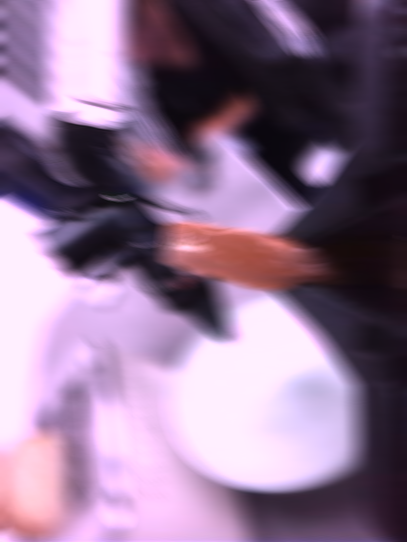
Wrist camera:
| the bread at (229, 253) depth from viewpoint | 11 centimeters |
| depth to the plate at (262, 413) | 41 centimeters |
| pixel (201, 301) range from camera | 40 centimeters |
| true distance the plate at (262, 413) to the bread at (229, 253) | 35 centimeters |
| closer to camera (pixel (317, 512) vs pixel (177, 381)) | pixel (317, 512) |
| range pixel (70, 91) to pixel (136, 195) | 12 centimeters |
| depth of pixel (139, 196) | 41 centimeters |
